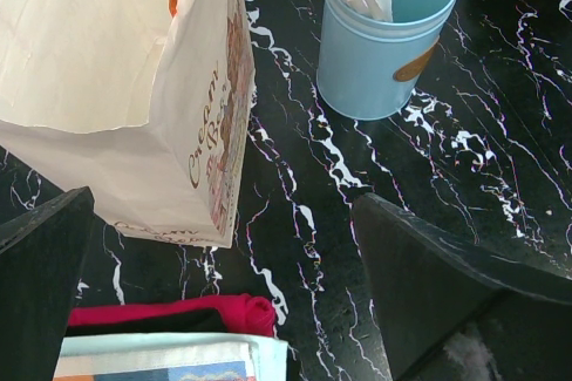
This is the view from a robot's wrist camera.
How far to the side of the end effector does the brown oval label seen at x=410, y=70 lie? 6.5 inches to the right
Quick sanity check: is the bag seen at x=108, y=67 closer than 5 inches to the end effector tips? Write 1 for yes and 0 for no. 0
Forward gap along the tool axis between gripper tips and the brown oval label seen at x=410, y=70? 9.4 inches
